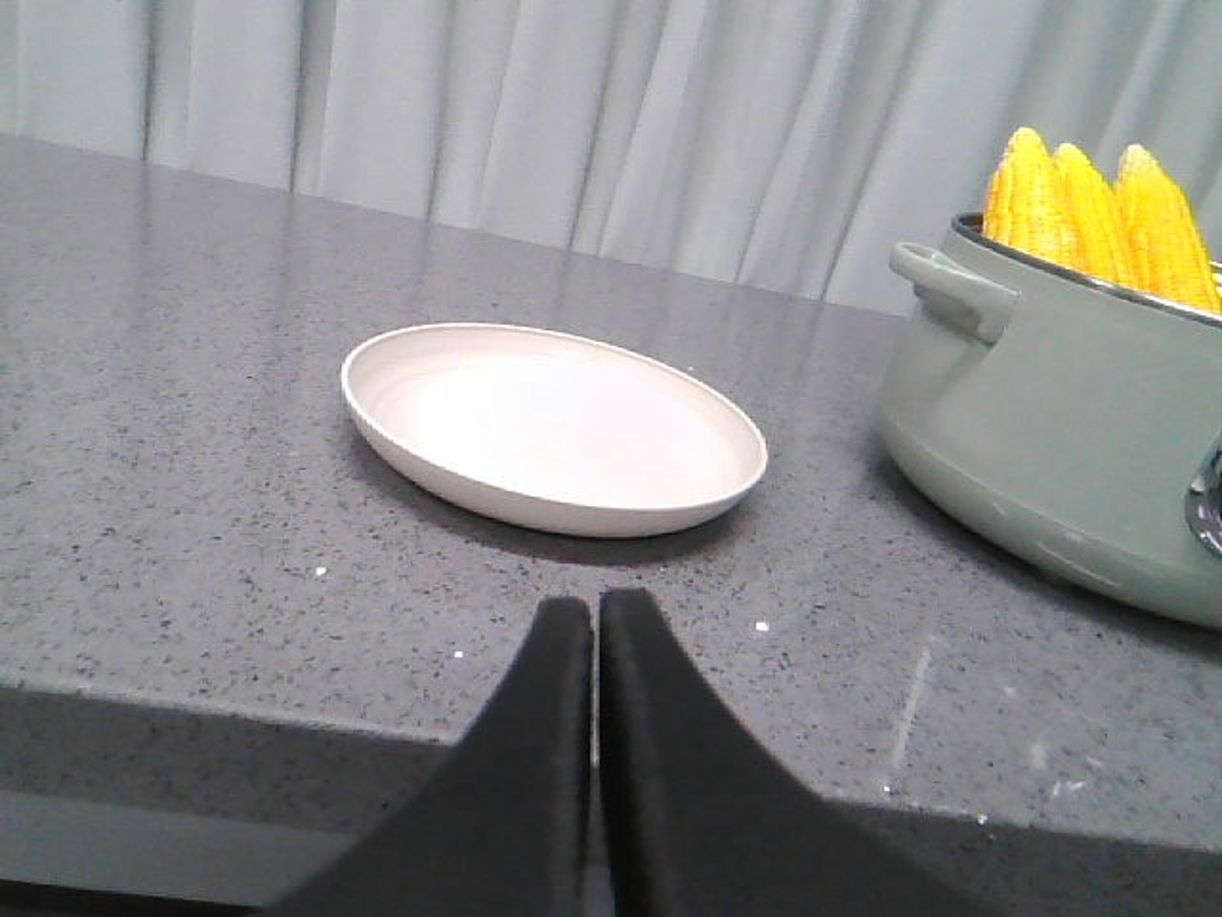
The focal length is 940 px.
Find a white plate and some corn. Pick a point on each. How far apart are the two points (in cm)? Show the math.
White plate: pixel (548, 430), depth ≈ 45.7 cm
Corn: pixel (1173, 268), depth ≈ 50.3 cm
Offset in the image plane ≈ 34.0 cm
Depth offset = 50.3 - 45.7 = 4.6 cm
Total distance = √(offset in the image plane² + depth offset²) = √(34.0² + 4.6²) = 34.3 cm
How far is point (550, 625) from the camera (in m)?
0.105
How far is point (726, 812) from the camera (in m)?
0.071
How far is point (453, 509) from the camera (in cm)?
38.4
